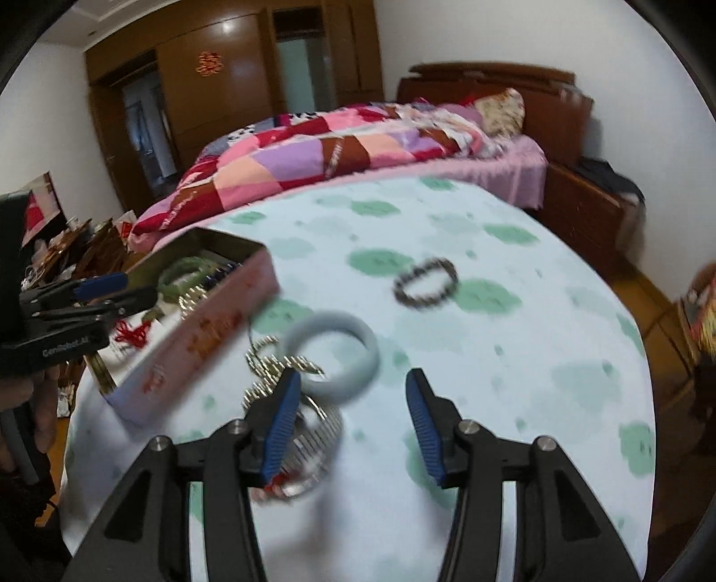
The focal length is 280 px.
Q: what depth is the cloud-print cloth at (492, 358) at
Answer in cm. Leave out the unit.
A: 17.8
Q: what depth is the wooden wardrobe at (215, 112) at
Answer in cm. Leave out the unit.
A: 224.1
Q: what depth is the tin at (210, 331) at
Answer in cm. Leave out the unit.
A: 20.4
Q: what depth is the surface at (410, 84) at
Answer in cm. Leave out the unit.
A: 200.3
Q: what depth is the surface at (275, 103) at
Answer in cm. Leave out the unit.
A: 240.7
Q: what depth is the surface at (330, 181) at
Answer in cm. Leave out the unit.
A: 89.1
